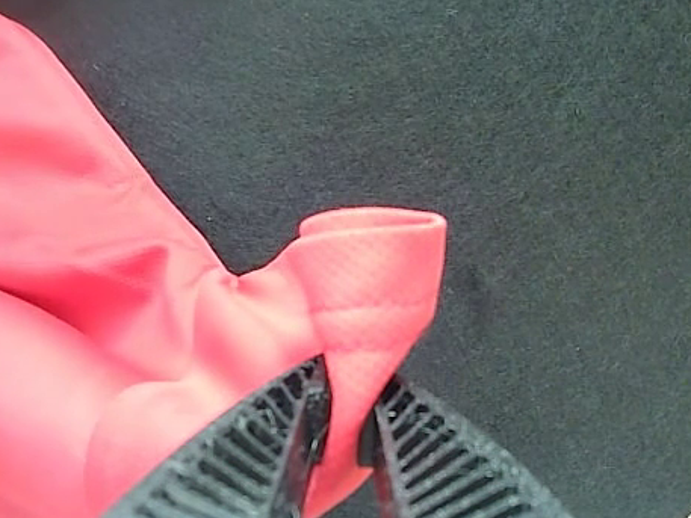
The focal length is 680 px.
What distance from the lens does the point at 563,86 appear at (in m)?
0.267

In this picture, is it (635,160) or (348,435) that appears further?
(635,160)

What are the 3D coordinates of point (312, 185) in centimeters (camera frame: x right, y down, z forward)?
(-1.2, -2.7, 24.7)

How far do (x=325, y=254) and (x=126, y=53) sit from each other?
5.93 inches

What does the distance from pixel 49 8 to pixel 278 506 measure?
0.202m

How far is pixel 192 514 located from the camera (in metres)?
0.091

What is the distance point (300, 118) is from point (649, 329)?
16.1 cm

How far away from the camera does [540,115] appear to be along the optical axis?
0.265 m

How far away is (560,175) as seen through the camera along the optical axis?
26.5cm

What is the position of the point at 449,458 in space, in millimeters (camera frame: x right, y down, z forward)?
(16, 31, 103)

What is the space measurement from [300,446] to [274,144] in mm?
153

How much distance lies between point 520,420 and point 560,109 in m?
0.123

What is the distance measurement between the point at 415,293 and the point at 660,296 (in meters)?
0.184

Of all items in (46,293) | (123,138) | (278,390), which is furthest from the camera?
(123,138)

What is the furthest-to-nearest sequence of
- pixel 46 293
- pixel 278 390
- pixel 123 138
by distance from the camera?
pixel 123 138
pixel 46 293
pixel 278 390

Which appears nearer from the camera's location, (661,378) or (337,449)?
(337,449)

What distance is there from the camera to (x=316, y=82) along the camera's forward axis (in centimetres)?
25.0

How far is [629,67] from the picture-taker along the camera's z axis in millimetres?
273

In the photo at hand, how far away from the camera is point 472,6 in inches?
10.32

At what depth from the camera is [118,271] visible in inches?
6.89

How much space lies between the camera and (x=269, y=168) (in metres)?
0.245

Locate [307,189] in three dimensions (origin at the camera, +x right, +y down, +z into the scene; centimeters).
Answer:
(-1.3, -2.5, 24.7)

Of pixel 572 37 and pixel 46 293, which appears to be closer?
pixel 46 293
